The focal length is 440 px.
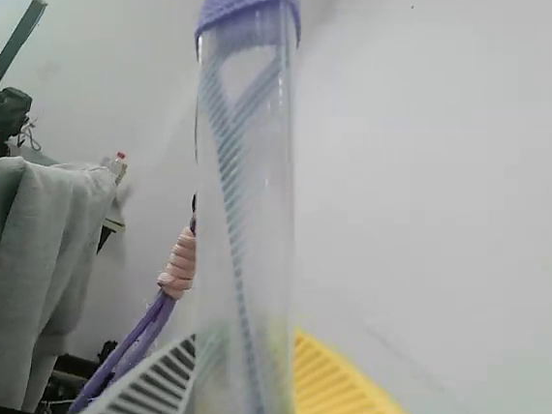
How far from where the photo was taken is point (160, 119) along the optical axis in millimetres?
1641

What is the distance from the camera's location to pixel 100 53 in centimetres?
159.6

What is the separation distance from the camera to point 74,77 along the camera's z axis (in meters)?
1.608

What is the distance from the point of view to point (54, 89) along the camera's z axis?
1.611 meters
